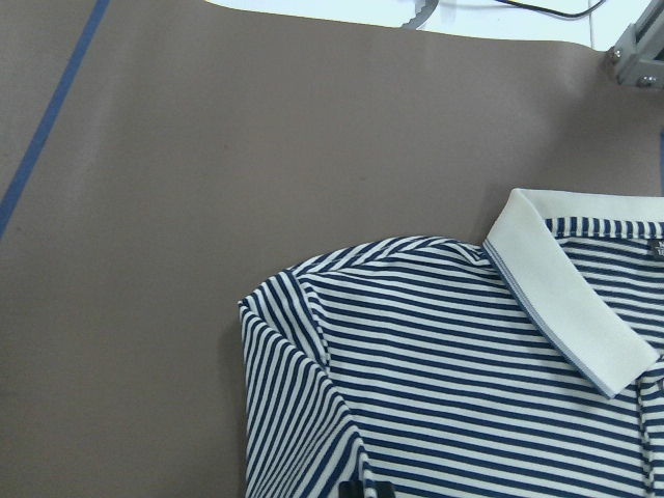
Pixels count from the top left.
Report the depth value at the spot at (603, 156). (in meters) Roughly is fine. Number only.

0.30

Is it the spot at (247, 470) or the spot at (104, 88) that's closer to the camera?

spot at (247, 470)

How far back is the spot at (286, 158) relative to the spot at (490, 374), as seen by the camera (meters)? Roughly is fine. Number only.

0.05

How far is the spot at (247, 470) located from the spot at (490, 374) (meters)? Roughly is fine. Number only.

0.13

